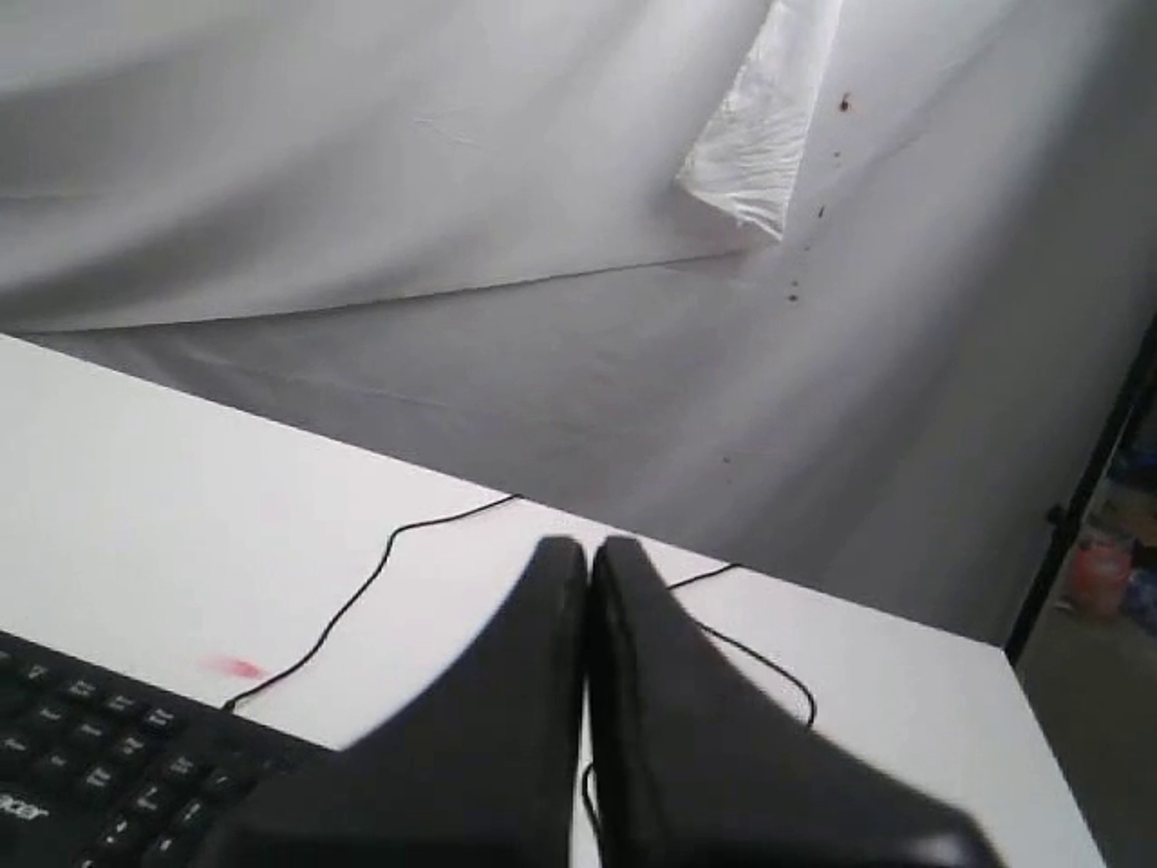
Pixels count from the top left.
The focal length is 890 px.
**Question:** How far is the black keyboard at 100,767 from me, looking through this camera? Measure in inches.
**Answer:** 14.2

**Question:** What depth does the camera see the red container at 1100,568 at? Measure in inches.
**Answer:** 97.2

